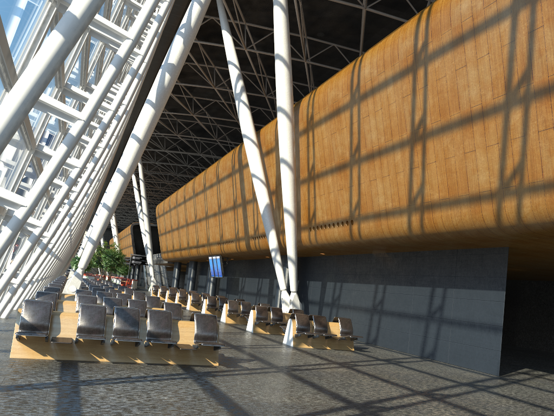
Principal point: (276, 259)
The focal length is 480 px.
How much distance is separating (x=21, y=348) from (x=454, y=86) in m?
9.47

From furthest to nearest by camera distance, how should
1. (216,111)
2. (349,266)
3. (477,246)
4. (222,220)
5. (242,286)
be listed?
1. (216,111)
2. (242,286)
3. (222,220)
4. (349,266)
5. (477,246)

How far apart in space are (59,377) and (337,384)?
4181mm

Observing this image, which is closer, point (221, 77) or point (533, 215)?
point (533, 215)

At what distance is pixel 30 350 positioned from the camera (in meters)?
7.27

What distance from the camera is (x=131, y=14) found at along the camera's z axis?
13.3 meters

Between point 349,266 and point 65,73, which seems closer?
point 65,73

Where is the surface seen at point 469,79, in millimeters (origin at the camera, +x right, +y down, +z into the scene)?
(3874, -3631, 9607)

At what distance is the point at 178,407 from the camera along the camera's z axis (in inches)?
212

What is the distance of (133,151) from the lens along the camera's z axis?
1453 centimetres

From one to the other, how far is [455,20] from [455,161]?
2829 millimetres

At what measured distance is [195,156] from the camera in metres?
62.7

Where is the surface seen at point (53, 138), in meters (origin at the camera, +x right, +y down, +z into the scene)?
(-4.50, -2.43, 9.61)

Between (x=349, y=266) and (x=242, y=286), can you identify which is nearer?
(x=349, y=266)

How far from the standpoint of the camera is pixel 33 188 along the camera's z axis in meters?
5.09

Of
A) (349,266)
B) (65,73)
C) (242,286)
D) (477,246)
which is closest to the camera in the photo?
(65,73)

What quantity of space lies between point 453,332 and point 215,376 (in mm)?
7563

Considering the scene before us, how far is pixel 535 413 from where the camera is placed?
23.7 feet

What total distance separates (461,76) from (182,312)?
26.3 ft

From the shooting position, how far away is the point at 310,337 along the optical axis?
12853 millimetres

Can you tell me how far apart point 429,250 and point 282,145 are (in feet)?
20.2

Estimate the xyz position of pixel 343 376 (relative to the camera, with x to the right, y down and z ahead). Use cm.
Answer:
(121, 213, 874)

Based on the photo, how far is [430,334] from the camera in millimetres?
13279
